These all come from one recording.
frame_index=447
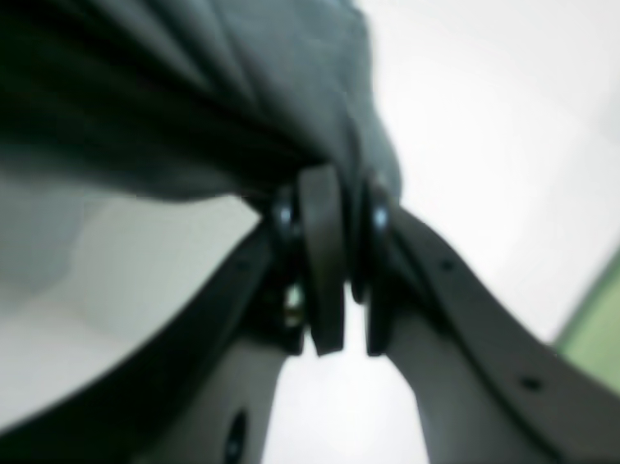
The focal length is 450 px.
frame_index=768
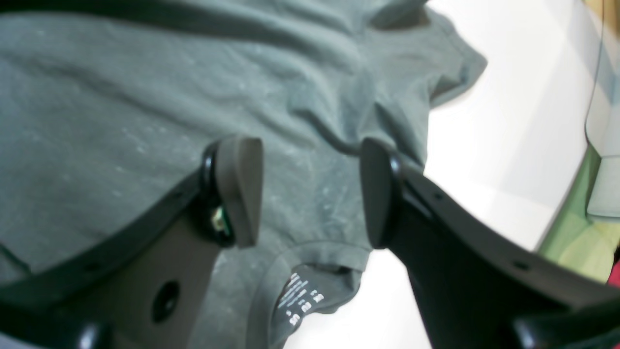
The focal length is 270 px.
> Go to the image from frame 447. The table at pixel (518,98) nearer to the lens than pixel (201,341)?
No
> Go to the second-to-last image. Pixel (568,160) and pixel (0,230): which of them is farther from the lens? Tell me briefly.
For pixel (568,160) versus pixel (0,230), the deeper object is pixel (568,160).
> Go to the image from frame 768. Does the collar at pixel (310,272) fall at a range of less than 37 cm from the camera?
Yes
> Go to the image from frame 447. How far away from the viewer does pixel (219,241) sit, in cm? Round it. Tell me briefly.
Pixel (219,241) is at a depth of 22 cm.
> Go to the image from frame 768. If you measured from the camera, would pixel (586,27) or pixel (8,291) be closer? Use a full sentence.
Between pixel (586,27) and pixel (8,291), the one closer to the camera is pixel (8,291).
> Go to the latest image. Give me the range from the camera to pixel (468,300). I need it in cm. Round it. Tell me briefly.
Pixel (468,300) sits 6 cm from the camera.
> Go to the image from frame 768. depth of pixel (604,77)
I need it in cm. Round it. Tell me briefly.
Measured from the camera, pixel (604,77) is 43 cm away.
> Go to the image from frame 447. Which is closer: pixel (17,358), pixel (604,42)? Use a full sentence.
Looking at pixel (17,358) and pixel (604,42), the camera sits closer to pixel (17,358).
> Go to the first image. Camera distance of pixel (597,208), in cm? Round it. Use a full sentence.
The distance from the camera to pixel (597,208) comes out to 33 cm.
